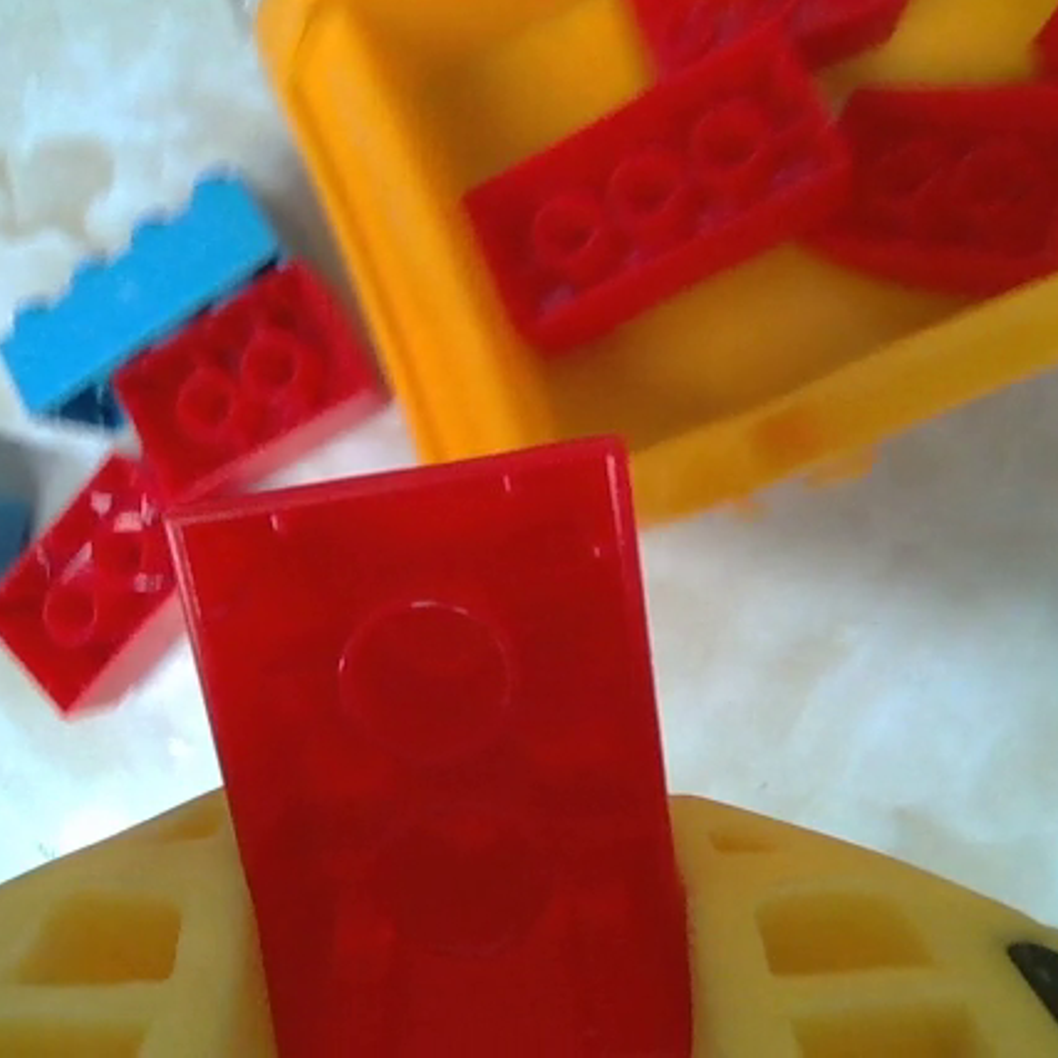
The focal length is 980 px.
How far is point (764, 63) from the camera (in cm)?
17.3
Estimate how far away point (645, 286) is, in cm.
17.9
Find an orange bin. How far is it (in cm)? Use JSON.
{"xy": [447, 28], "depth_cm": 19.0}
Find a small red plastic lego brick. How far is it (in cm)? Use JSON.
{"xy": [419, 638], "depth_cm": 7.1}
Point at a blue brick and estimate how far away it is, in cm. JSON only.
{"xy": [63, 345], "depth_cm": 19.8}
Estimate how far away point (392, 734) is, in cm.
7.2
